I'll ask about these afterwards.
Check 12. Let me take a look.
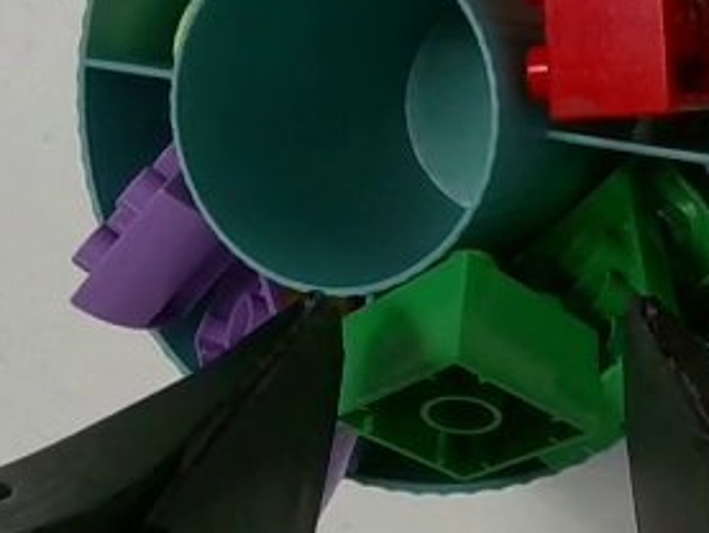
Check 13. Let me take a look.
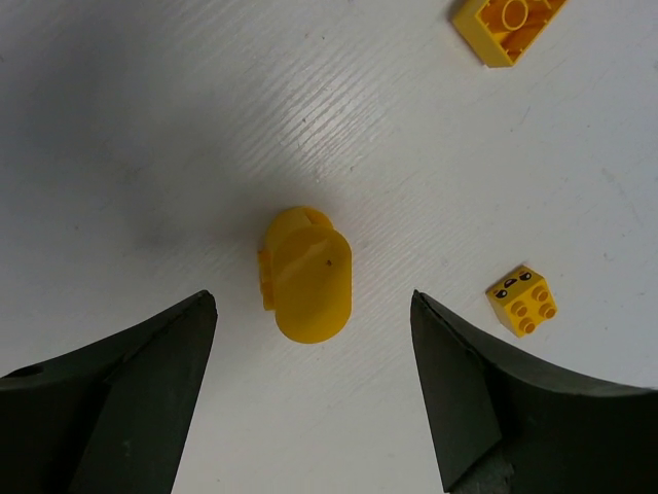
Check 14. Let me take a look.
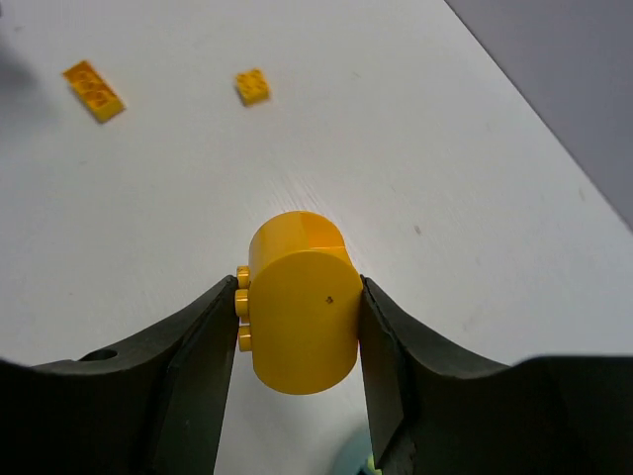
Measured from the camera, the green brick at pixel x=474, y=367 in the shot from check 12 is 0.147 m away.
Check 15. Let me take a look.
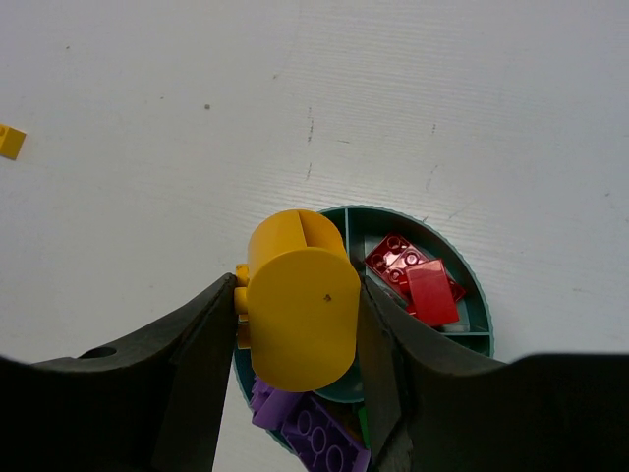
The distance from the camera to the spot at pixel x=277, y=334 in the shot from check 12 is 0.129 m.
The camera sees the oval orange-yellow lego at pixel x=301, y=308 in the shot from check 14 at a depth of 0.129 m.
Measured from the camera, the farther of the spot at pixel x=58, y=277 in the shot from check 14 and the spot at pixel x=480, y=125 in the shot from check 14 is the spot at pixel x=480, y=125 in the shot from check 14.
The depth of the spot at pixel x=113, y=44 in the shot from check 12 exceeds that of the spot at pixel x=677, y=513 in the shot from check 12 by 0.129 m.
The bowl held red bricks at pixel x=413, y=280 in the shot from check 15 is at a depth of 0.192 m.
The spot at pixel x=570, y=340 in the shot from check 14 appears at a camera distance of 0.411 m.
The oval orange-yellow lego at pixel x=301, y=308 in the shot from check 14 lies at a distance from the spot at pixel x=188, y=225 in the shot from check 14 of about 0.315 m.
